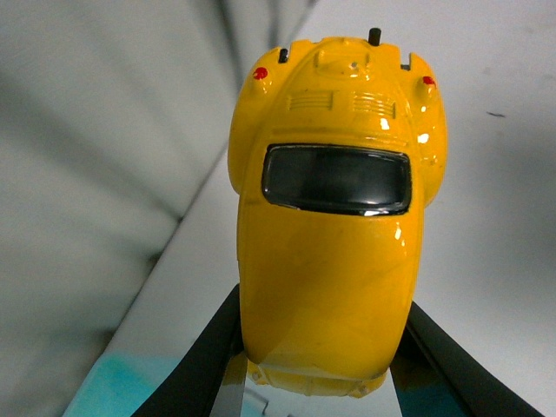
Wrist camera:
Query: If you measured the yellow beetle toy @ (339, 135) with a tape, what would you get along its longest side?
Result: I make the yellow beetle toy @ (339, 135) about 3.1 in.
Query: With the gripper opened to 3 in, will the yellow beetle toy @ (339, 135) fit between the fingers?
Result: Yes.
Query: For this image, determine the depth of the yellow beetle toy @ (339, 135).
Result: It's 2.6 in away.
